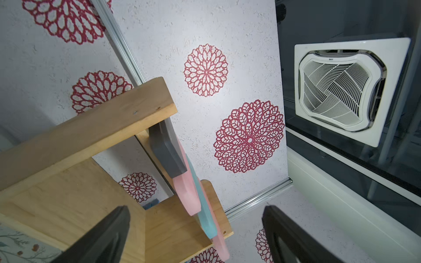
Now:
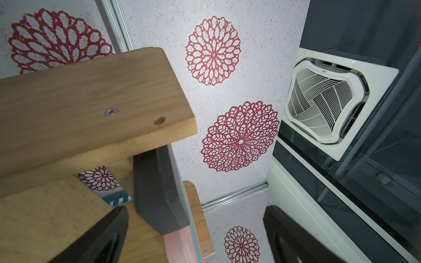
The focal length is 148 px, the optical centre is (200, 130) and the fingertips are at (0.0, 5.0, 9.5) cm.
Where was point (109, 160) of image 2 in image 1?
[136, 131]
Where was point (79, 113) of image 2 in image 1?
[121, 116]
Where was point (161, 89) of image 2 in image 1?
[160, 96]
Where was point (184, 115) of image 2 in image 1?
[169, 103]
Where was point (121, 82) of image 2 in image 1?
[140, 99]
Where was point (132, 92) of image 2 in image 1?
[145, 101]
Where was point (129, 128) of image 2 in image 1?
[144, 114]
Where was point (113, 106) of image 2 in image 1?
[136, 109]
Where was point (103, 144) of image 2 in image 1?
[134, 122]
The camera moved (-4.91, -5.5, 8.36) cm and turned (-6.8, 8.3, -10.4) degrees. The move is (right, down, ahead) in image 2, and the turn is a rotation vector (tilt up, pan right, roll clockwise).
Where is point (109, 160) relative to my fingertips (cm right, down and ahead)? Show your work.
In image 1: (136, 131)
Lens distortion: small
Without the rotation = (136, 131) rotated by (6.8, -8.3, 10.4) degrees = (110, 98)
Disparity in y = 98 - 160 = -62 px
Pixels from centre = 98 - 130 = -32 px
Depth = (focal length * move down - pixels from centre * move ahead) / disparity = (148 * (-5.5) - (-32) * 8.36) / (-62) = (-814 - (-267.52)) / (-62) = -546.48 / (-62) = 8.8 cm
Right of the camera = (x - centre x) * depth / focal length = (109 - 200) * 8.8 / 148 = -5.4 cm
Down from the camera = (y - centre y) * depth / focal length = (160 - 130) * 8.8 / 148 = 1.8 cm
From the fingertips = (right, down, depth) - fingertips = (-5.4, 1.8, 8.8) - (0.0, 5.0, 9.5) = (-5.4, -3.2, -0.7) cm
Is that point where the fingertips would close? no
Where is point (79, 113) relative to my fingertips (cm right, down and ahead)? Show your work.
In image 1: (121, 116)
Lens distortion: small
Without the rotation = (121, 116) rotated by (6.8, -8.3, 10.4) degrees = (95, 78)
Disparity in y = 78 - 113 = -35 px
Pixels from centre = 78 - 130 = -52 px
Depth = (focal length * move down - pixels from centre * move ahead) / disparity = (148 * (-5.5) - (-52) * 8.36) / (-35) = (-814 - (-434.72)) / (-35) = -379.28 / (-35) = 10.8 cm
Right of the camera = (x - centre x) * depth / focal length = (79 - 200) * 10.8 / 148 = -8.8 cm
Down from the camera = (y - centre y) * depth / focal length = (113 - 130) * 10.8 / 148 = -1.2 cm
From the fingertips = (right, down, depth) - fingertips = (-8.8, -1.2, 10.8) - (0.0, 5.0, 9.5) = (-8.8, -6.2, 1.3) cm
Is that point where the fingertips would close? no
